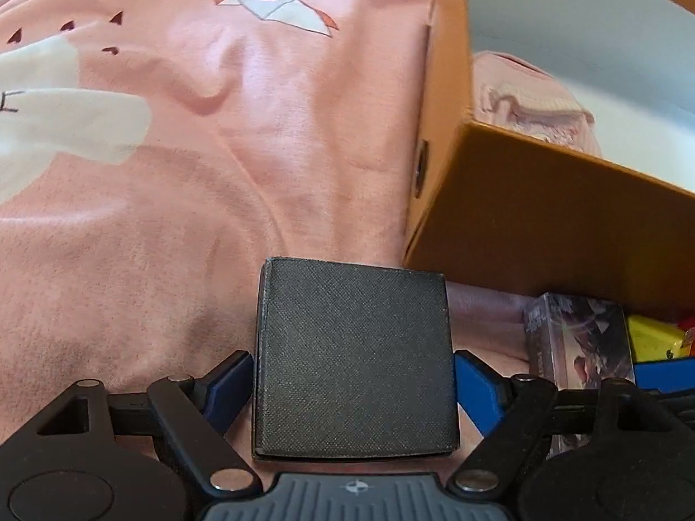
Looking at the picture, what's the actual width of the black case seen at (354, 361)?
Approx. 67 millimeters.
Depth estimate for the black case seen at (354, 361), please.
Approx. 134 millimeters.
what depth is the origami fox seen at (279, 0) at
Approx. 259 millimeters.
